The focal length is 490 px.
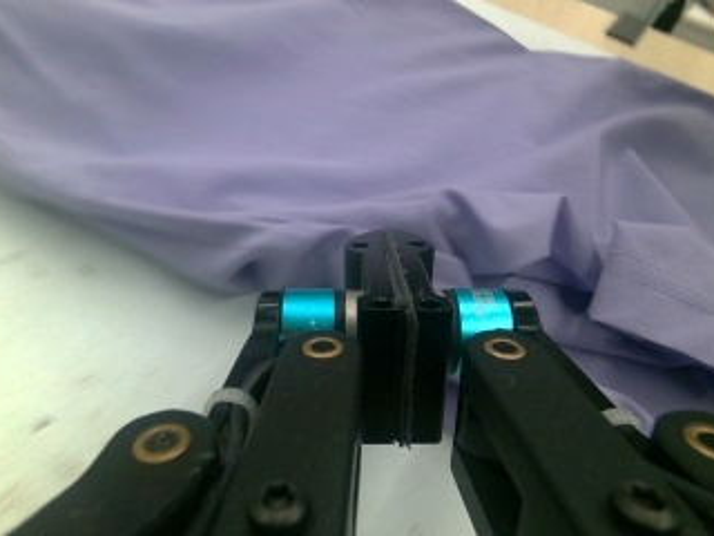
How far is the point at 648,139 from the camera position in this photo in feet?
0.669

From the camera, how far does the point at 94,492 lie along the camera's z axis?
2.00 inches

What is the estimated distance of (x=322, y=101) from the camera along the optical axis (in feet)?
0.655

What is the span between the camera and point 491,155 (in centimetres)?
19.8

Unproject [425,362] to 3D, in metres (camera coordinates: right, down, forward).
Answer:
(0.011, 0.016, 0.080)

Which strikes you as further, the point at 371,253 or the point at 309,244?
the point at 309,244

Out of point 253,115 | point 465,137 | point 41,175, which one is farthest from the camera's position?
point 465,137

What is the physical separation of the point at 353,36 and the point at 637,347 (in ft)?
0.574

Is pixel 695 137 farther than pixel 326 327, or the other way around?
pixel 695 137

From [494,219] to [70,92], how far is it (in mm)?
142

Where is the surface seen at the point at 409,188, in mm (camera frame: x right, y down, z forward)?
(19, -29, 177)

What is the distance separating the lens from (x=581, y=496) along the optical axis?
48 mm

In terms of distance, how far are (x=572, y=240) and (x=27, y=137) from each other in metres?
0.169

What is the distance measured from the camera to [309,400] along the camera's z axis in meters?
0.063

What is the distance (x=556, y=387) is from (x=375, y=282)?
36 mm

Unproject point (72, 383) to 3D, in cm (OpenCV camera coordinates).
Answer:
(-7.2, 2.9, 12.0)

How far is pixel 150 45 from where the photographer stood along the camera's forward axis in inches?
6.66

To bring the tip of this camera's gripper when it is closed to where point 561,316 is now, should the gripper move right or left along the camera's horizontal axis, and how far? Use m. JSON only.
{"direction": "right", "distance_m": 0.051}

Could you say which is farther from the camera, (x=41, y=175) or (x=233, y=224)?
(x=41, y=175)

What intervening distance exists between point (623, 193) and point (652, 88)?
0.084 metres

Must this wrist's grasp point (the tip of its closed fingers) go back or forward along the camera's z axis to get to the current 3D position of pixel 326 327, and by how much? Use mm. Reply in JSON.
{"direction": "back", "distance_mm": 28}

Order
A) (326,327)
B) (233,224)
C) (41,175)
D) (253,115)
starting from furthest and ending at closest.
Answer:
(253,115) → (41,175) → (233,224) → (326,327)

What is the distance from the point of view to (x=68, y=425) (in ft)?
0.374

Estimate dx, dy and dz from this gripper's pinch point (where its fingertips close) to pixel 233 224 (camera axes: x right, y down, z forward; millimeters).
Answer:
(-37, -18, 6)

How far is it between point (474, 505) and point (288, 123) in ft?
0.495

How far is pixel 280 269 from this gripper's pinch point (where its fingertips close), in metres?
0.029

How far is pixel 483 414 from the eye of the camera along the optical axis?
0.069 metres
